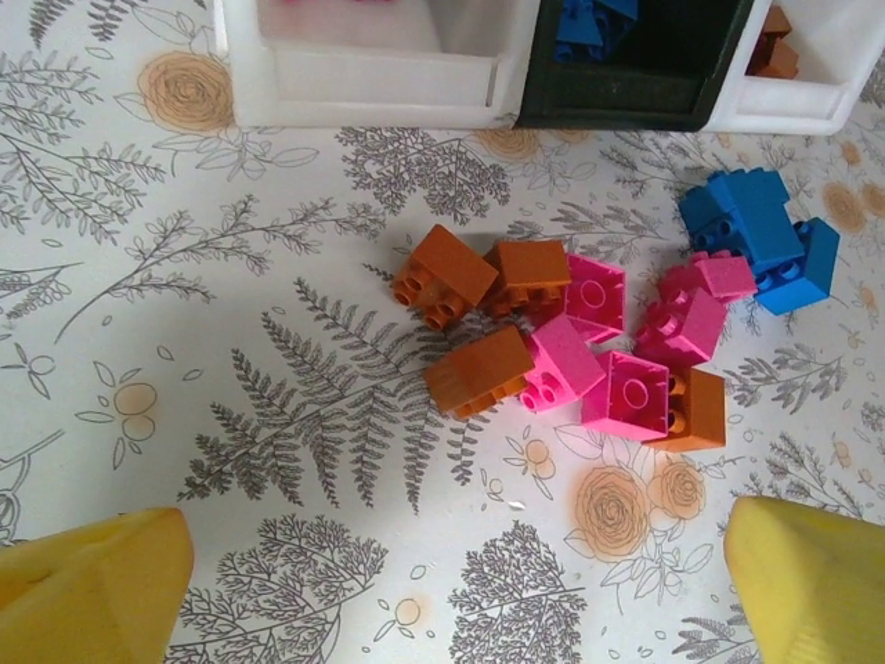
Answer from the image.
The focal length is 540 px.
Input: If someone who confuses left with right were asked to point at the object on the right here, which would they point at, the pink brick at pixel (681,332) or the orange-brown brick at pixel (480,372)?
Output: the orange-brown brick
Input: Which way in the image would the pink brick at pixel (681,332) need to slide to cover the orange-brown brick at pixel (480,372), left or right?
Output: left
